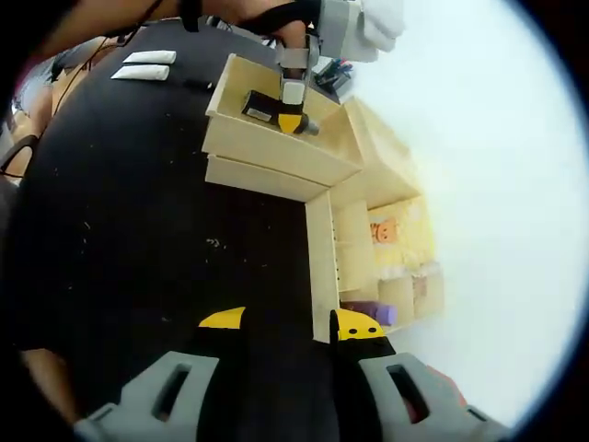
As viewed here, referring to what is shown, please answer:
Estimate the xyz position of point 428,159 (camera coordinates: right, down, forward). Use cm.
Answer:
(28.9, -12.9, 32.5)

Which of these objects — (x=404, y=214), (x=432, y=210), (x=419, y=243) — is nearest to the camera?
(x=419, y=243)

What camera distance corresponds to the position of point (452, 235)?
0.889ft

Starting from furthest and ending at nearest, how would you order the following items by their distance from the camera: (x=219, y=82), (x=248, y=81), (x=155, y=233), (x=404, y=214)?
(x=404, y=214) → (x=248, y=81) → (x=155, y=233) → (x=219, y=82)

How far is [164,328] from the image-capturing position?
0.146 metres

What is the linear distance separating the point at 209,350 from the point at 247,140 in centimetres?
16.7

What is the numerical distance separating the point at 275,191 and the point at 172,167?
0.145m

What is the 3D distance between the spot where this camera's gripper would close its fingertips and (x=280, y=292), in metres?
0.122

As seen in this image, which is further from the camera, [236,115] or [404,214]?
[404,214]

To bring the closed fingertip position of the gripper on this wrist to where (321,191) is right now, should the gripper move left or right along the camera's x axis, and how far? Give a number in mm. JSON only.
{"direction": "right", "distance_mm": 32}

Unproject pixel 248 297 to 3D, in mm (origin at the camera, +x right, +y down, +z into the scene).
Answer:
(-52, 91, 214)

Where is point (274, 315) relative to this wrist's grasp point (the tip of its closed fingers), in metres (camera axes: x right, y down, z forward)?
(-0.033, 0.064, 0.098)

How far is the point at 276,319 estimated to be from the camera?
225 mm

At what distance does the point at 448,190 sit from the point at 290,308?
14.02 inches

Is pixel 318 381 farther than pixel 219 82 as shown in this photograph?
Yes

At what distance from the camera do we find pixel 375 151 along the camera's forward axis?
0.690 feet

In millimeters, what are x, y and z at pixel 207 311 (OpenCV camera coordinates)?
(-91, 99, 181)

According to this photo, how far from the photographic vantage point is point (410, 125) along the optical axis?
1.184ft

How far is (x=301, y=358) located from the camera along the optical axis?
22.3 centimetres

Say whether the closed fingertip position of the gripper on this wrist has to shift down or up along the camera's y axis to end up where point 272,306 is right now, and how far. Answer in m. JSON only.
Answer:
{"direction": "down", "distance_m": 0.052}

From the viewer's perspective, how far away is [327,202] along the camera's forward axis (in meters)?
0.270

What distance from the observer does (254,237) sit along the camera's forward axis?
0.804ft

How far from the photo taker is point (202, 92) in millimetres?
259

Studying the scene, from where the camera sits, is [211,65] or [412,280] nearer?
[412,280]

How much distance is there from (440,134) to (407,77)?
0.216 metres

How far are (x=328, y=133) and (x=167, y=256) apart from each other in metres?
0.286

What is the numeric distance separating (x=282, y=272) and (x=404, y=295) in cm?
20.3
